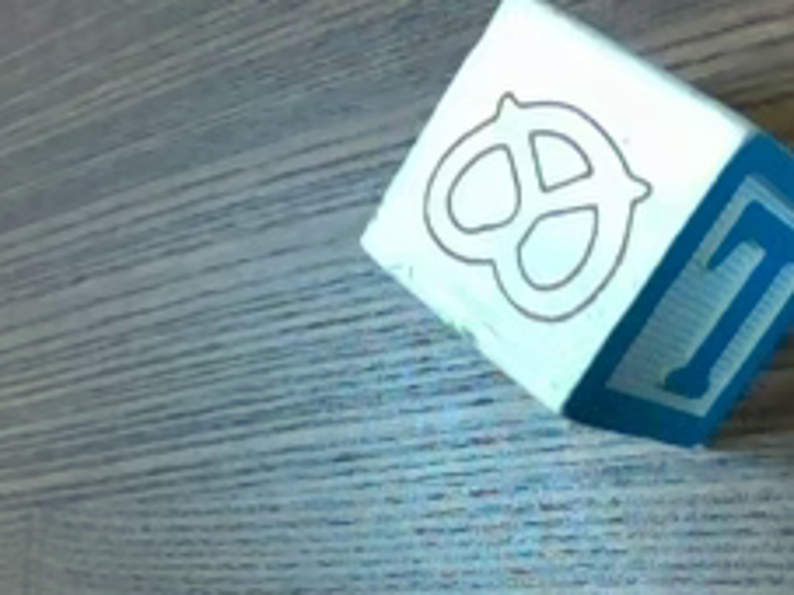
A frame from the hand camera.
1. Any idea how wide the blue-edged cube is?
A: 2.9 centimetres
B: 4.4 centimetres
A
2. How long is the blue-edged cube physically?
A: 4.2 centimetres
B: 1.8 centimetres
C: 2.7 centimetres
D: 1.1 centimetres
A
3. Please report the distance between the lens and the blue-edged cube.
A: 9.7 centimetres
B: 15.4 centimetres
A
